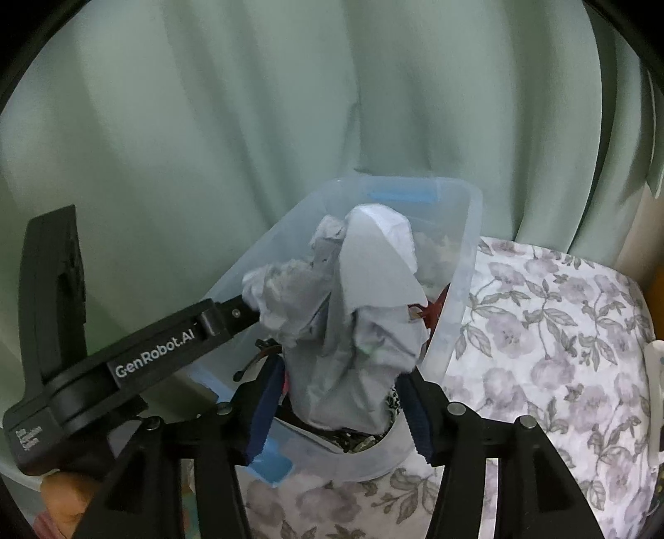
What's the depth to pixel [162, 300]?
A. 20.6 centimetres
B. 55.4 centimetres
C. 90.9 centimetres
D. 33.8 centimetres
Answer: D. 33.8 centimetres
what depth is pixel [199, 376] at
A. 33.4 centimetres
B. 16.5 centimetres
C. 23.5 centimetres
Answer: B. 16.5 centimetres
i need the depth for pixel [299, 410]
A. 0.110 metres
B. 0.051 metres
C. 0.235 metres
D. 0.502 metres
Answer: A. 0.110 metres
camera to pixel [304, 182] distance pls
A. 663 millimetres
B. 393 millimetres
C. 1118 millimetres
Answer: B. 393 millimetres
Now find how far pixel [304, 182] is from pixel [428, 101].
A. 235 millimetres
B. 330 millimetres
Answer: A. 235 millimetres
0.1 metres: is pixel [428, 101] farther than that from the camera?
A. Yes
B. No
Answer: A. Yes
